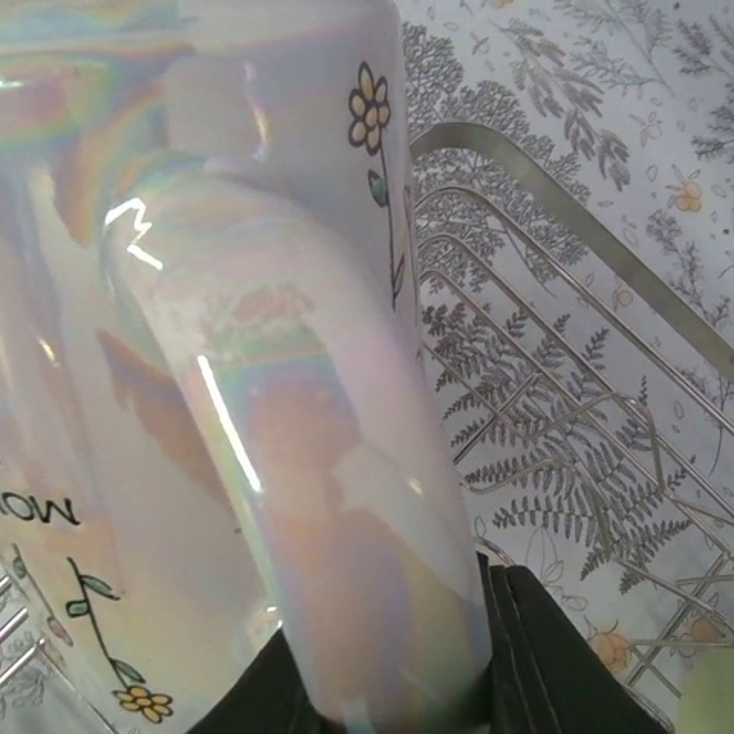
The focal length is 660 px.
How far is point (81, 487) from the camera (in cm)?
8.8
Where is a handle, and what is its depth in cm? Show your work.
Pixel: (245, 286)
Edge pixels: (227, 486), (426, 390)
Size in pixels = √((426 - 227)² + (486 - 390)²) = 221 px
Physical size ≈ 2.1 cm
Depth = focal length × physical size / size in pixels = 660 × 2.1 / 221 = 6.3 cm
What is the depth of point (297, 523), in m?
0.058
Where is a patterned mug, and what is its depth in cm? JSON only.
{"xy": [97, 175], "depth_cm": 6.9}
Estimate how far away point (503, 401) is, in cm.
29.7
